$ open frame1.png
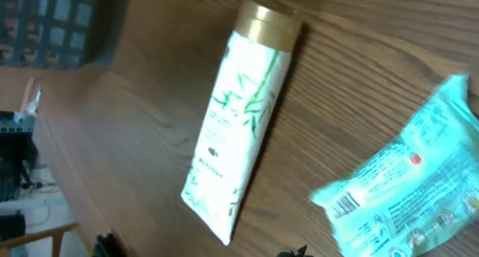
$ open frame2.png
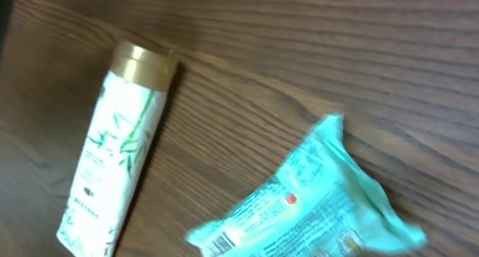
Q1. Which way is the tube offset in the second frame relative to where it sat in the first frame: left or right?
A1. left

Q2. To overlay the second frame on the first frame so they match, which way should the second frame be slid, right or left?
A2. right

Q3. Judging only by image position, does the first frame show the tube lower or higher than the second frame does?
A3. higher

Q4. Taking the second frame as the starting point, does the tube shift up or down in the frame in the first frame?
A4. up

